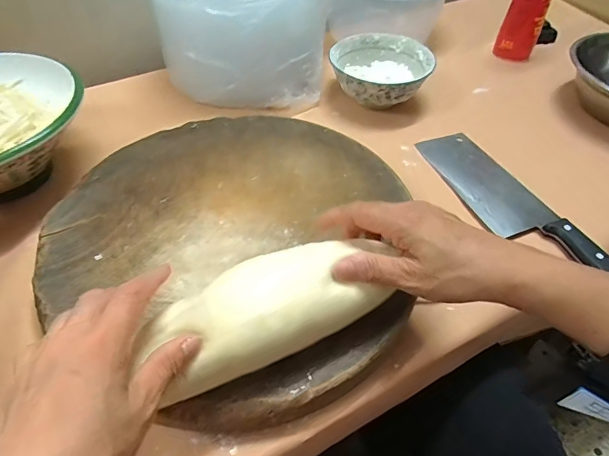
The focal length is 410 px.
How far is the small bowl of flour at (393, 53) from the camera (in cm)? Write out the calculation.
Edges: (330, 62), (436, 63)
Actual size: about 15.8 cm
Apparent size = sqrt((436 - 330)^2 + (63 - 62)^2) = 106 px
Distance = focal length * actual size / apparent size = 410 * 15.8 / 106 = 61.1 cm
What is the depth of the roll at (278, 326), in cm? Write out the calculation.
Edges: (135, 365), (391, 248)
Actual size: about 19.3 cm
Apparent size = sqrt((391 - 135)^2 + (365 - 248)^2) = 281 px
Distance = focal length * actual size / apparent size = 410 * 19.3 / 281 = 28.2 cm
